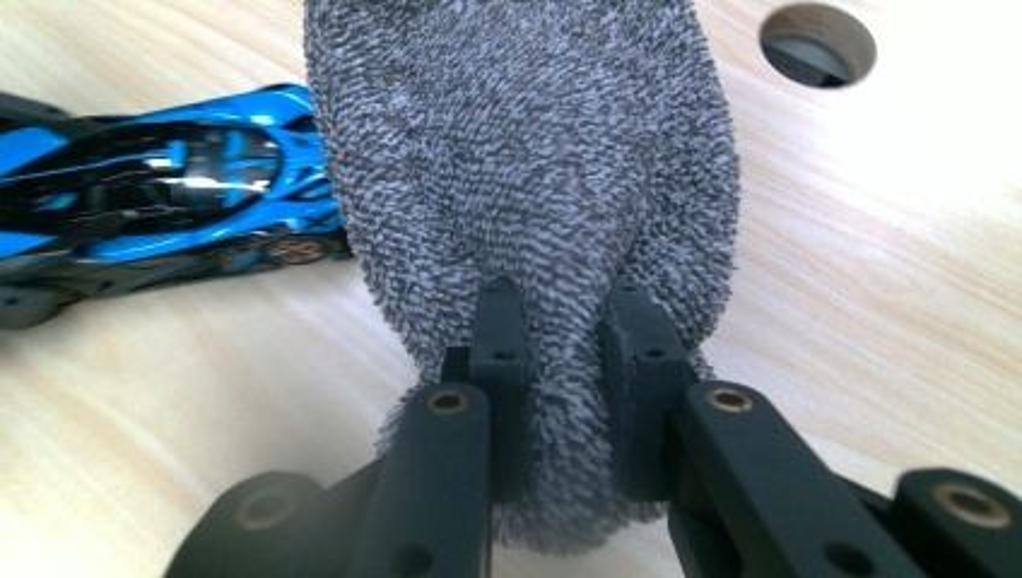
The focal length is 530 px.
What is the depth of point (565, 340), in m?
0.09
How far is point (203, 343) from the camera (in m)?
0.19
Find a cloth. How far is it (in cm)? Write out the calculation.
Pixel: (531, 155)
Endpoints: (365, 276), (729, 276)
Apparent size = 729 − 365 = 364 px
Physical size ≈ 7.7 cm
Depth = focal length × physical size / apparent size = 530 × 7.7 / 364 = 11.2 cm
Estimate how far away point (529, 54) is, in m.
0.12
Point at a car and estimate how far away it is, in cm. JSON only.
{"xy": [155, 181], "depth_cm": 17.4}
